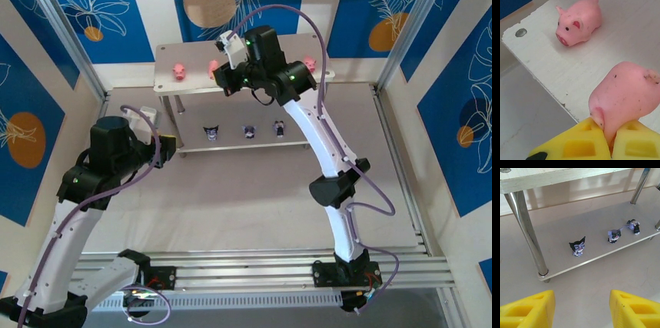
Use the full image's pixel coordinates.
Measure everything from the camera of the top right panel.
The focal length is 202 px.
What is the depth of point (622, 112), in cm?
7.9
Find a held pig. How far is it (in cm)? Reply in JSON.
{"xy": [626, 98], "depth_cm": 8.0}
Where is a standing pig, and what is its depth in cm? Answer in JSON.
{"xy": [579, 24], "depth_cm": 16.7}
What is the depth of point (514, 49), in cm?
19.3
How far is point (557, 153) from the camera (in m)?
0.06
